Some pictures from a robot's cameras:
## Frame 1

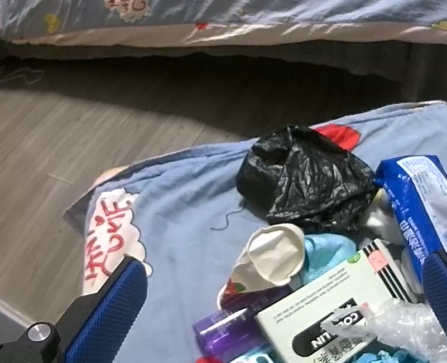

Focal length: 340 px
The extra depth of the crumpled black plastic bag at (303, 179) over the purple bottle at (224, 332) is 0.067 m.
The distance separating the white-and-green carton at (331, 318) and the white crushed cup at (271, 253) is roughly 0.070 m.
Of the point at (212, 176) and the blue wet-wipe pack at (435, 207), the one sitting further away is the point at (212, 176).
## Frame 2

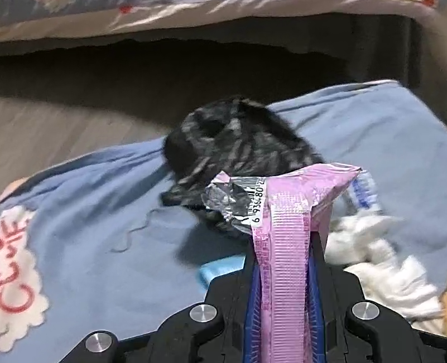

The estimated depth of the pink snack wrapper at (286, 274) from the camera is 0.095 m.
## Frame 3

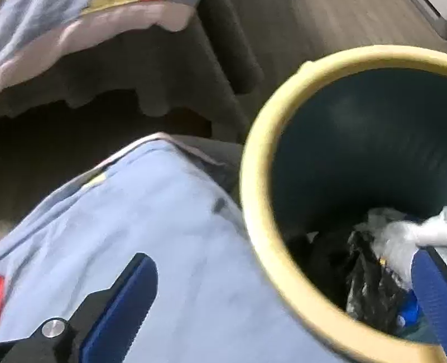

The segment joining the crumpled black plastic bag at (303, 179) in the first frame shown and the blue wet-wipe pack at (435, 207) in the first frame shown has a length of 0.130 m.
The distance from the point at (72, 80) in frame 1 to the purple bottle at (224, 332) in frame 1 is 1.126 m.
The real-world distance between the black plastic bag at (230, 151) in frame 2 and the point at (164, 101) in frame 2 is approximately 0.544 m.
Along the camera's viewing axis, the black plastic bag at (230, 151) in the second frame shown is 0.282 m out.
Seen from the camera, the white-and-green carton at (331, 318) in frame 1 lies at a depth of 0.244 m.
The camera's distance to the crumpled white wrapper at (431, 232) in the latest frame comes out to 0.335 m.
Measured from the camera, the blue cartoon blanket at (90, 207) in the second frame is 0.313 m away.
